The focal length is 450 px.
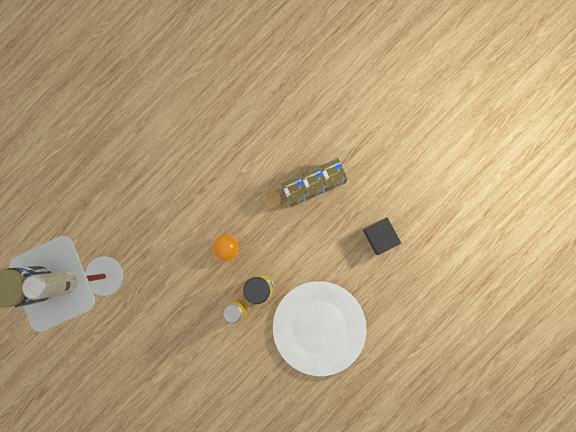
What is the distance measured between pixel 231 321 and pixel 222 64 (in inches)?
30.31

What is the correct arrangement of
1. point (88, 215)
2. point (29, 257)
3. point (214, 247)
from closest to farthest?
point (29, 257), point (214, 247), point (88, 215)

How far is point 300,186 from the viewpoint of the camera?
1.252 m

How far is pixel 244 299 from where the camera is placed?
1.333m

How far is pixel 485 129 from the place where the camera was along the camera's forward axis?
1.318 metres

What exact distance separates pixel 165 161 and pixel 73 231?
1.171ft

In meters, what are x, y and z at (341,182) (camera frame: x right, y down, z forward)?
(0.150, -0.094, 1.274)

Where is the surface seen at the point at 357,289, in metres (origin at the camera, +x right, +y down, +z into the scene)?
(0.202, 0.214, 1.317)

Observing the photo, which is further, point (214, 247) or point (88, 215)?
point (88, 215)

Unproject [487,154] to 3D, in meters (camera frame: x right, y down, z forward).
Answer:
(0.578, -0.178, 1.313)

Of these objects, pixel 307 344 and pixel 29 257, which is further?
pixel 307 344

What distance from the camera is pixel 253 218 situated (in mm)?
1355

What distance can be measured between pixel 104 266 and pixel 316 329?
66.5 centimetres

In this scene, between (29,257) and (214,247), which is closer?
(29,257)

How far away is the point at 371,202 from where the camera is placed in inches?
52.37

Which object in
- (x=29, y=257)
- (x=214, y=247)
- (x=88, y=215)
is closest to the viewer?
(x=29, y=257)

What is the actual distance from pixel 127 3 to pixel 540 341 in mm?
1592

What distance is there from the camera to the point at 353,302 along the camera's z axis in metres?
1.298

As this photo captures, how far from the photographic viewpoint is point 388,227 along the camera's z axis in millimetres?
1246

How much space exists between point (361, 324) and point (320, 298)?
0.448ft

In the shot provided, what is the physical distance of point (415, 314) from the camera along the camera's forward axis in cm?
130.0

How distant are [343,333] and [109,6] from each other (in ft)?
4.067

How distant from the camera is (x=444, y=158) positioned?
4.337 ft
